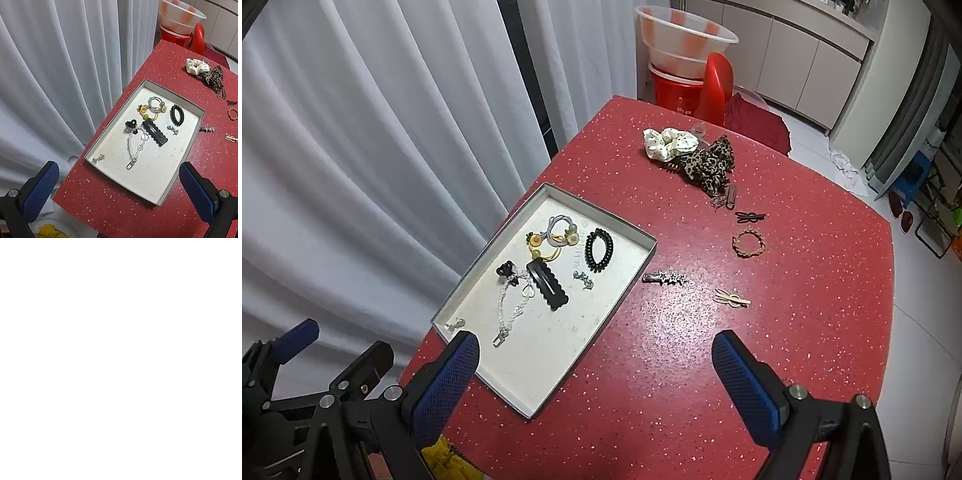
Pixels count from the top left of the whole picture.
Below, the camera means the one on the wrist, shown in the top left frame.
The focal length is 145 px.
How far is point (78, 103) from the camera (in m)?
0.545
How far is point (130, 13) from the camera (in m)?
0.554
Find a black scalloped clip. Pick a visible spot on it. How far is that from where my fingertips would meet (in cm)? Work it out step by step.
Where the fingertips would meet: pixel (118, 158), depth ≈ 13.1 cm
Black scalloped clip: pixel (155, 133), depth ≈ 37.2 cm
Forward = object depth - fingertip depth = 37.2 - 13.1 = 24.1 cm
Right of the fingertips ≈ 9.7 cm
Down from the fingertips ≈ 0.0 cm
Distance = √(forward² + right² + down²) = √(24.1² + 9.7² + 0.0²) = 26.0 cm
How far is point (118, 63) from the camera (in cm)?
68.7
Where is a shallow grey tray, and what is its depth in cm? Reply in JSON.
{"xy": [152, 184], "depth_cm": 31.6}
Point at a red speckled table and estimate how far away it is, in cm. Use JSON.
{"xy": [222, 171], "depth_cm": 31.3}
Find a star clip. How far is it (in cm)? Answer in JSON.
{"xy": [206, 129], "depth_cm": 36.8}
